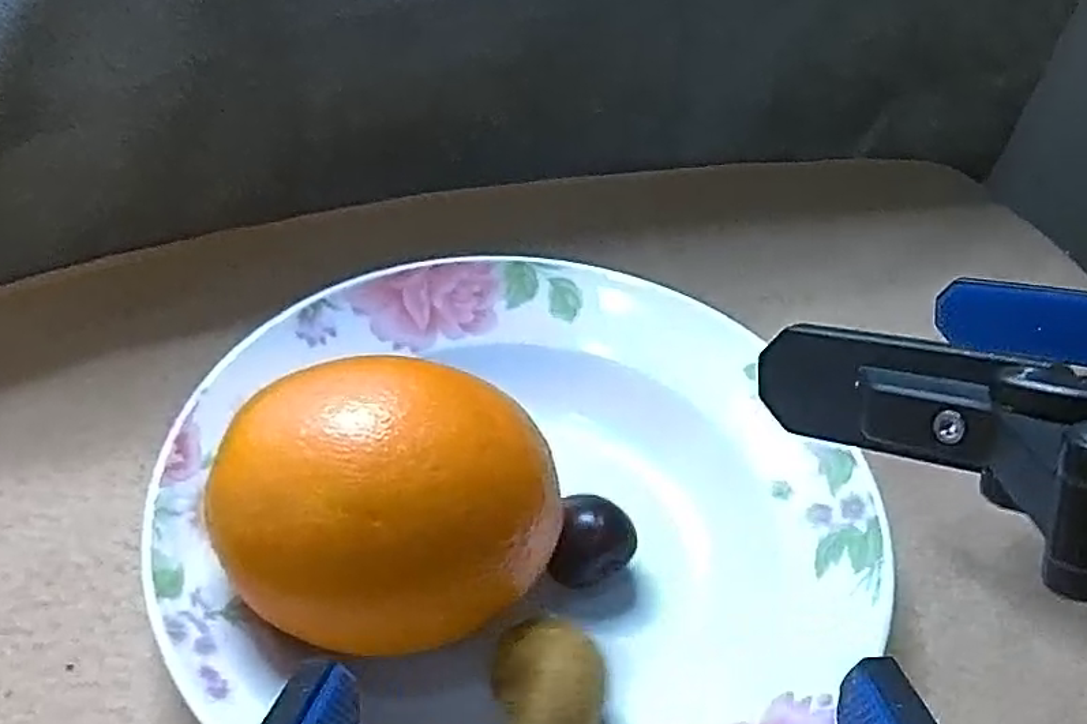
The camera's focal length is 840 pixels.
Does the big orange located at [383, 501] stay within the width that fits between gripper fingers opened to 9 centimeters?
yes
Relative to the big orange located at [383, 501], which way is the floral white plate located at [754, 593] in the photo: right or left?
right
